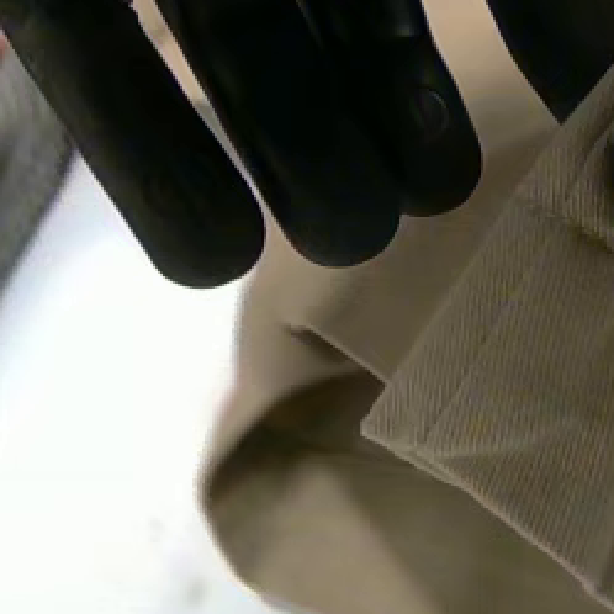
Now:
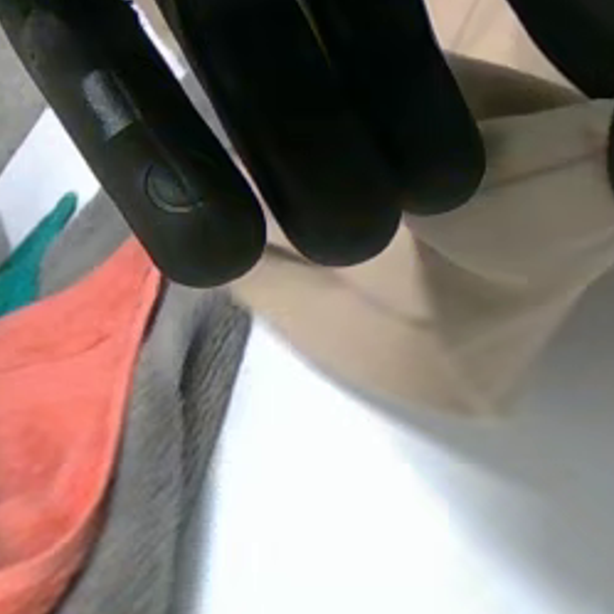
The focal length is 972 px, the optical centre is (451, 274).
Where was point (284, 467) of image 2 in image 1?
[56, 300]
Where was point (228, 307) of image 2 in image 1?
[43, 140]
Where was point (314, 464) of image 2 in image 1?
[83, 299]
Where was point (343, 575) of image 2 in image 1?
[77, 403]
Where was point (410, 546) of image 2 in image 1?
[145, 380]
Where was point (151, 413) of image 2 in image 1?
out of view
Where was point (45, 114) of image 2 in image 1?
out of view
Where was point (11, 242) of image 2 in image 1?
out of view
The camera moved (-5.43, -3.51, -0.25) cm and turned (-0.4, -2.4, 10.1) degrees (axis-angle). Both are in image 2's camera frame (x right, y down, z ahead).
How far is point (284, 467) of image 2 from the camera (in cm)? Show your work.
In image 1: (56, 300)
Lens distortion: small
With the camera's turn undone = (56, 300) rotated by (0.4, 2.4, -10.1) degrees = (112, 357)
Disparity in x = 112 − 284 = -172 px
Pixels from centre = 112 − 451 = -339 px
Depth = (focal length × move right − pixels from centre × move ahead) / disparity = (972 × (-5.43) − (-339) × (-0.25)) / (-172) = (-5277.96 − 84.75) / (-172) = -5362.71 / (-172) = 31.2 cm
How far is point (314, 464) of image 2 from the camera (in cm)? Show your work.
In image 1: (83, 299)
Lens distortion: small
With the camera's turn undone = (83, 299) rotated by (0.4, 2.4, -10.1) degrees = (138, 352)
Disparity in x = 138 − 314 = -176 px
Pixels from centre = 138 − 451 = -313 px
Depth = (focal length × move right − pixels from centre × move ahead) / disparity = (972 × (-5.43) − (-313) × (-0.25)) / (-176) = (-5277.96 − 78.25) / (-176) = -5356.21 / (-176) = 30.4 cm
